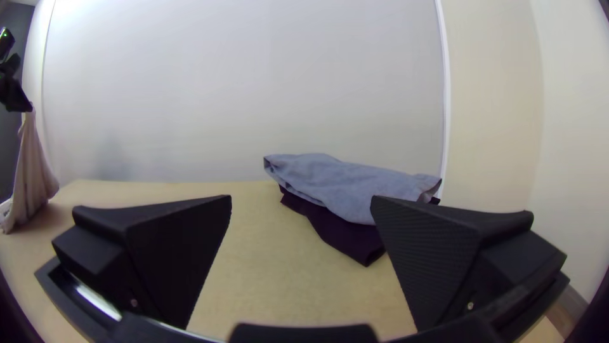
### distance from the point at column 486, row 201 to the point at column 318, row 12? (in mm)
about 786 millimetres

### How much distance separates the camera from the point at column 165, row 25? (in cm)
about 53.1 centimetres

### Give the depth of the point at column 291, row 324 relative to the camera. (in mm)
about 162 millimetres

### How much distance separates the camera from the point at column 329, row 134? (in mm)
about 644 millimetres

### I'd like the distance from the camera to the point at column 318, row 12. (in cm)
about 56.6 centimetres

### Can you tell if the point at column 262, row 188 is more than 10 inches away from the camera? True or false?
true

